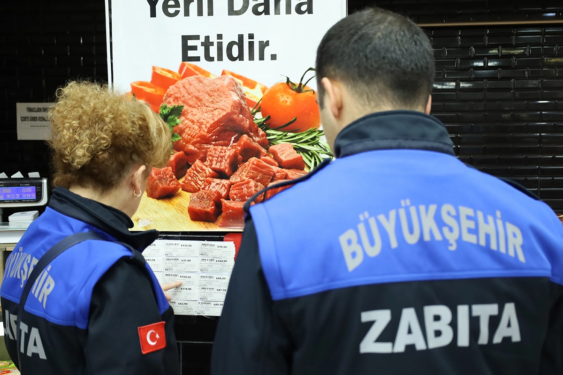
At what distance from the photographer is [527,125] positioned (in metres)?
3.69

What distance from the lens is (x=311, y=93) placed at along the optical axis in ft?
6.84

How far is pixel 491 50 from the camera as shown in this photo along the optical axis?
3648 mm

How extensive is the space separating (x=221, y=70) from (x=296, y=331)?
1584 millimetres

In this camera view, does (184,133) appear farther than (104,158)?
Yes

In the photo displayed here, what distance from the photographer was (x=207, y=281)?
2.15 meters

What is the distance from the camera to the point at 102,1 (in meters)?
3.90

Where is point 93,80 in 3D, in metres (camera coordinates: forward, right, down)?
(3.90, -1.58, -0.90)

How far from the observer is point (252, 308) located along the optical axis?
79 cm

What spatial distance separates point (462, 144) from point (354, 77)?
313 centimetres

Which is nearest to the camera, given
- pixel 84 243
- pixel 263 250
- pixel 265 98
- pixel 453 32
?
pixel 263 250

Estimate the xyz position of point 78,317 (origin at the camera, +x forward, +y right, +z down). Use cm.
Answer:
(114, -50, 32)

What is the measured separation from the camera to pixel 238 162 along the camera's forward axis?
7.00 ft

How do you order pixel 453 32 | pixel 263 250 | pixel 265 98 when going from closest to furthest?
pixel 263 250 → pixel 265 98 → pixel 453 32

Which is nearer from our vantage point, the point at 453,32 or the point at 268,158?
the point at 268,158

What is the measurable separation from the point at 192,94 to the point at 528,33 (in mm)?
2883

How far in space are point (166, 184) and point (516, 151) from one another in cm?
288

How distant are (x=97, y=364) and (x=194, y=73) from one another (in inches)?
54.3

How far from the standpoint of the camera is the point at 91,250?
1.19 m

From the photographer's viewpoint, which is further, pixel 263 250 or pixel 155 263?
pixel 155 263

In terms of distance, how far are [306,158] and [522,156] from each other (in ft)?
7.91

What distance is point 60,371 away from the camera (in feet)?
3.92

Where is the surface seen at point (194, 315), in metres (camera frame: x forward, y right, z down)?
(2.19, -0.41, 0.61)
